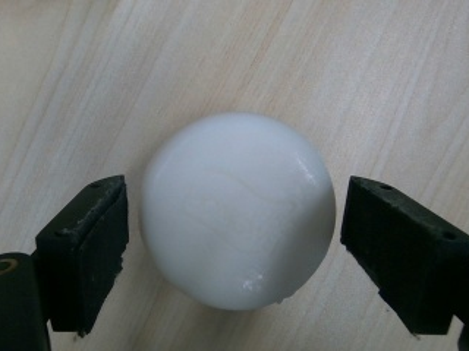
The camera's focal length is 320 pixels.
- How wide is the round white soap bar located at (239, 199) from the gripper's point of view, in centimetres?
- The round white soap bar located at (239, 199): about 5.2 centimetres.
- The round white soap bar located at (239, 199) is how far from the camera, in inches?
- The camera is 3.2 inches from the round white soap bar located at (239, 199).
